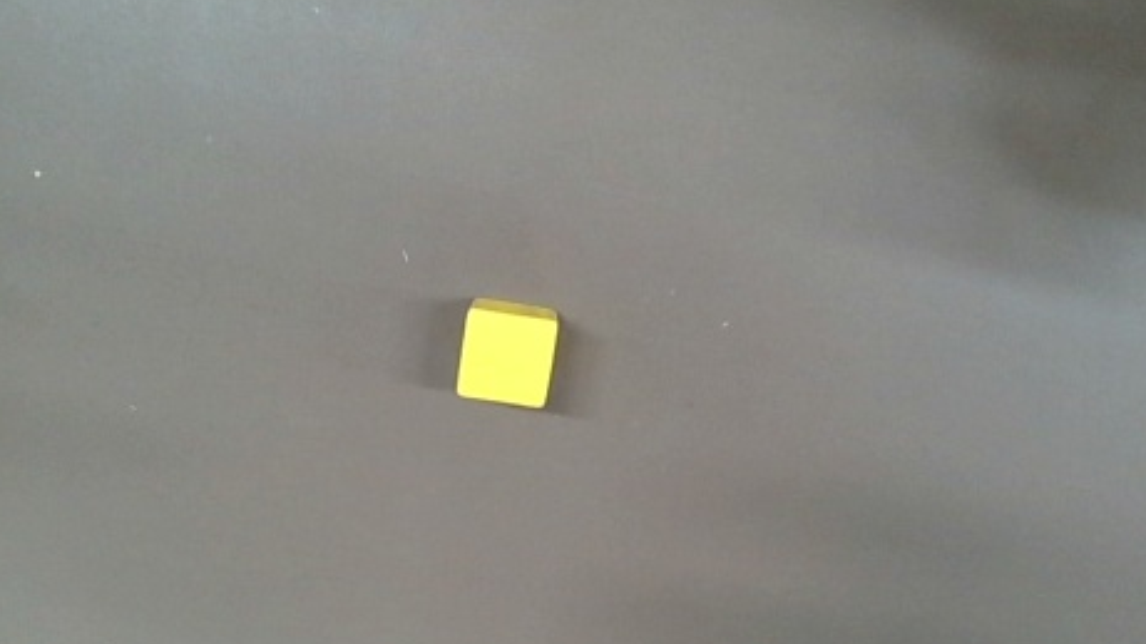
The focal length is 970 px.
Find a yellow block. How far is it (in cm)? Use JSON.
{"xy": [510, 336], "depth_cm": 52.4}
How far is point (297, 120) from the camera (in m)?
0.550
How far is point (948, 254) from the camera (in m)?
0.554
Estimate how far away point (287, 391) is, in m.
0.588
